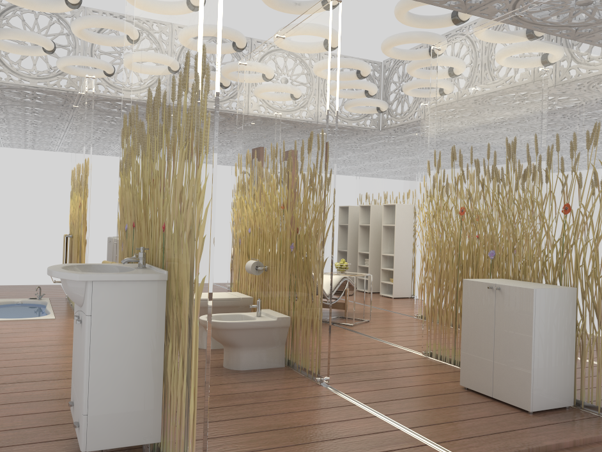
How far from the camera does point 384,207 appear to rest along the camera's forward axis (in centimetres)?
912

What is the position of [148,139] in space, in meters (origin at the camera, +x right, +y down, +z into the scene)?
(-0.75, -0.43, 2.79)

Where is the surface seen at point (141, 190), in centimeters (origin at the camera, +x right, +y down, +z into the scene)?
(-82, -18, 291)

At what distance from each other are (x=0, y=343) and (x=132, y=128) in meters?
2.58

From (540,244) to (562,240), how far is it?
0.17 meters

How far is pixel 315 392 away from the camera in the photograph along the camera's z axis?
3577 millimetres

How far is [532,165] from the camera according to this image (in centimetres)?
379

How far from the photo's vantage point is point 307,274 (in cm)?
394

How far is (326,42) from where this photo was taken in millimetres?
3809

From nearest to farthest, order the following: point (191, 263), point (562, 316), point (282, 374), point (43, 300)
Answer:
point (191, 263)
point (562, 316)
point (282, 374)
point (43, 300)

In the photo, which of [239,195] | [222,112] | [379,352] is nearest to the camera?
[379,352]

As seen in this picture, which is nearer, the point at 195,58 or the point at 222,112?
the point at 195,58

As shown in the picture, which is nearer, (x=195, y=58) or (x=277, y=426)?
(x=195, y=58)

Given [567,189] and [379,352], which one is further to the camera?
[379,352]

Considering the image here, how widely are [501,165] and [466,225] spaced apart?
0.55 m

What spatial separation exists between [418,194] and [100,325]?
17.0 ft

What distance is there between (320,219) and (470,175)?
4.29ft

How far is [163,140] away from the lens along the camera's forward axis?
8.13 ft

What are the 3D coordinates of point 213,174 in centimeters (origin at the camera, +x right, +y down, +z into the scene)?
(-32, -19, 205)

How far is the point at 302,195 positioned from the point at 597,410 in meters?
2.26

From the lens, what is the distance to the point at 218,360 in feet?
14.2

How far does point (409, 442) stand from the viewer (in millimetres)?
2797

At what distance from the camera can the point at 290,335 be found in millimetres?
4161
